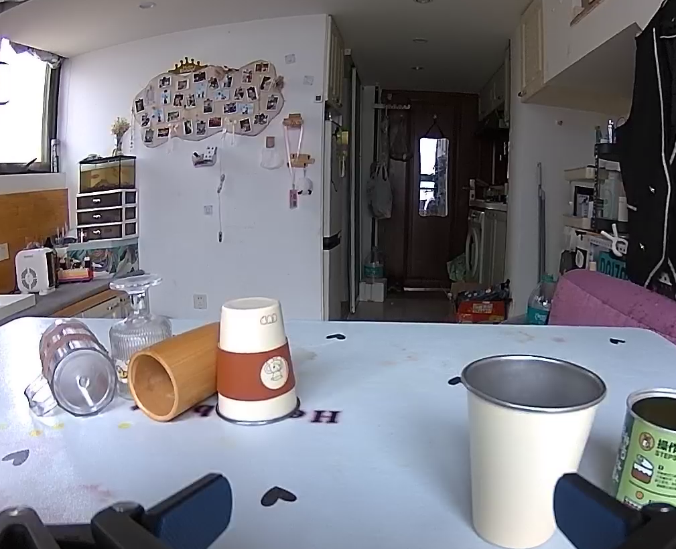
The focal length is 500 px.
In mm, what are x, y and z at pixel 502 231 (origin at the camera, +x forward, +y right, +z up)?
(3123, 1058, 300)

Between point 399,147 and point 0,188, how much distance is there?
331.0cm

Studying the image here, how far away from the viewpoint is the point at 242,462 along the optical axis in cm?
36.6

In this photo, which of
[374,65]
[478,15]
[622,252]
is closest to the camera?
[622,252]

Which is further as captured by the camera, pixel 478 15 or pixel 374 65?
pixel 374 65

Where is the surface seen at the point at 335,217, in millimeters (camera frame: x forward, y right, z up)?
(3001, -15, 341)

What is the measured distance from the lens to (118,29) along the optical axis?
2.378 metres

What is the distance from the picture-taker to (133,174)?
273.4cm

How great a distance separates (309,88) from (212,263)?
1101mm

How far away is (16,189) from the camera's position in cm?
234.0

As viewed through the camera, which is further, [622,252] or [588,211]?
[588,211]

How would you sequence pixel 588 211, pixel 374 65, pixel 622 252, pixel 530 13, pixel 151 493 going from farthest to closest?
pixel 374 65 > pixel 530 13 > pixel 588 211 > pixel 622 252 > pixel 151 493

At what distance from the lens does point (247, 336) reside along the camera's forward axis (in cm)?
43.0

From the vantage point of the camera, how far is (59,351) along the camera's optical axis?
0.441 m

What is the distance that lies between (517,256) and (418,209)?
2.010 meters

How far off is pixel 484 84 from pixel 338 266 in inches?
83.70

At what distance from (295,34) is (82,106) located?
1377 mm

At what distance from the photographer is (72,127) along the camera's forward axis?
275.0 cm

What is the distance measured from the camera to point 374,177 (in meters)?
4.319

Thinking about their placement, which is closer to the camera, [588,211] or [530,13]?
[588,211]

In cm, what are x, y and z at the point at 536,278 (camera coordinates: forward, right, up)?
(244.7, 102.3, -0.3)

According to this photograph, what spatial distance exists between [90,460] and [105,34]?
2.814 metres

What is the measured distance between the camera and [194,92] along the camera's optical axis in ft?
8.662
